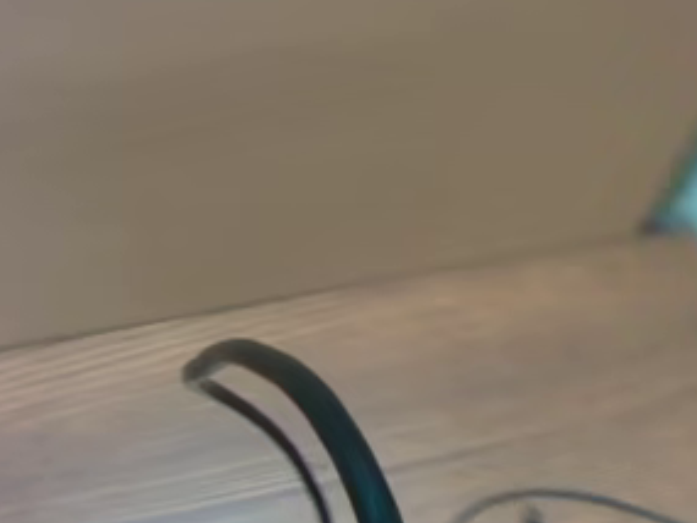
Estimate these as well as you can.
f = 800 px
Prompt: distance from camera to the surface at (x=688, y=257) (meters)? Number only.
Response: 0.756

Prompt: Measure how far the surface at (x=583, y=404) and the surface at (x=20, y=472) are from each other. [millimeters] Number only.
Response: 441

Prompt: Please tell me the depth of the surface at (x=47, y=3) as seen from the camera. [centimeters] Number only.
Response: 43.5

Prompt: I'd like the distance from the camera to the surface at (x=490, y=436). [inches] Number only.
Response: 24.7

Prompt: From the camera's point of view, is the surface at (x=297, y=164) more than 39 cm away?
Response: Yes

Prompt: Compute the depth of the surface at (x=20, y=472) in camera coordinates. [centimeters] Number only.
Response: 59.5

